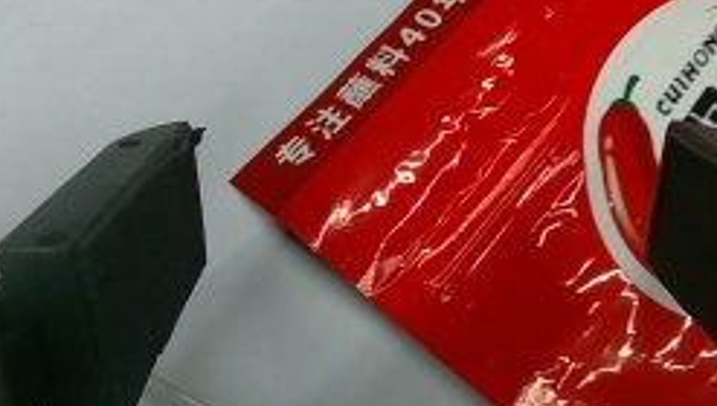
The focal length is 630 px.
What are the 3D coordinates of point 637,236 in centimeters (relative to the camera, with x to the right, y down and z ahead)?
(5.3, 0.6, 11.7)

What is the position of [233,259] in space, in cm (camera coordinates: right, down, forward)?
(-2.2, 1.0, 11.6)

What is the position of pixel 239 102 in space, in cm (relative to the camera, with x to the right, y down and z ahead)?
(-2.4, -2.0, 12.8)

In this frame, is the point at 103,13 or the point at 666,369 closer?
the point at 666,369

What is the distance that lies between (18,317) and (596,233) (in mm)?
95

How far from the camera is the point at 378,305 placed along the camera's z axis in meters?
0.112

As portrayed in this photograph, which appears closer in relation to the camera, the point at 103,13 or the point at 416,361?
the point at 416,361

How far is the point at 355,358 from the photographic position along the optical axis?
111 mm

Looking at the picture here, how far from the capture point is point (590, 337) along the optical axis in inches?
4.37

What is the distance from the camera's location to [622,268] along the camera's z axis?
0.115 m

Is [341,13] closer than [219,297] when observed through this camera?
No

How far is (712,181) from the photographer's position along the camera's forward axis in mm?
84

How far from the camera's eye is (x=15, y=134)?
12.3cm

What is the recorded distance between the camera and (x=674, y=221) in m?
0.094

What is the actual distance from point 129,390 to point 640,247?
0.091 metres

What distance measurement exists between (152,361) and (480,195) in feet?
0.213

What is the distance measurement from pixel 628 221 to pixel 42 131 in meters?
0.114

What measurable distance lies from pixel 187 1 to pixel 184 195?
0.060m

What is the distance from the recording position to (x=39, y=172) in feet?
0.395

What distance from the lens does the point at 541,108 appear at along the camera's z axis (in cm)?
12.6

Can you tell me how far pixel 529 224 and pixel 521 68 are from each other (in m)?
0.034
